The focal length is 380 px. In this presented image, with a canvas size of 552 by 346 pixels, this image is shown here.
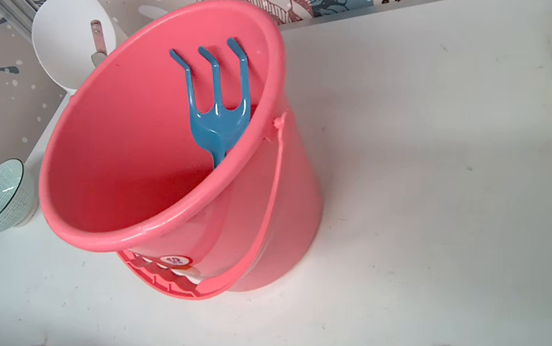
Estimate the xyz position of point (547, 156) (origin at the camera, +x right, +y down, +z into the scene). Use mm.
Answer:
(221, -14, 332)

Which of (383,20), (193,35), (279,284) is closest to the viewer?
(193,35)

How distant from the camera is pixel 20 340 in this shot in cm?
44.6

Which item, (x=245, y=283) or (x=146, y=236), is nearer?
(x=146, y=236)

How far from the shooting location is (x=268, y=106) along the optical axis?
0.222 metres

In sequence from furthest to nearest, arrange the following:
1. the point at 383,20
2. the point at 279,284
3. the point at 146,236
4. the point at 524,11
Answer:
the point at 383,20 → the point at 524,11 → the point at 279,284 → the point at 146,236

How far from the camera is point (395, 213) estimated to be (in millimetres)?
355

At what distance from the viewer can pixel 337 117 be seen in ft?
1.419

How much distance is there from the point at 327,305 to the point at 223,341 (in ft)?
0.334

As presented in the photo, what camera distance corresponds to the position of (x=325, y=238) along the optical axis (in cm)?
36.6

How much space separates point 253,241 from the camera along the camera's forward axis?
275mm

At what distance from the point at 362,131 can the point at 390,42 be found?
12.2 cm

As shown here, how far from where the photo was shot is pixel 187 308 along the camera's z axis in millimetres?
385

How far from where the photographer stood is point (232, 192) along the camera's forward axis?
0.748 ft

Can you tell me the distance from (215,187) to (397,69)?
0.306 m

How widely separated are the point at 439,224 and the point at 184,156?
0.255 meters

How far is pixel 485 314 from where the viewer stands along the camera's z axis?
0.967 ft

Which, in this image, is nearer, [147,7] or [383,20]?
[383,20]

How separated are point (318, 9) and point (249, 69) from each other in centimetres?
30.0

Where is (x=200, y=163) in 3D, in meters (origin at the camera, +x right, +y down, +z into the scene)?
(-0.086, -0.011, 0.421)

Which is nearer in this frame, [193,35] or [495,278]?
[495,278]

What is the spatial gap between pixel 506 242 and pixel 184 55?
307 mm

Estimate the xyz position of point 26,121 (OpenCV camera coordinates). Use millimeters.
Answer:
(-508, -99, 718)
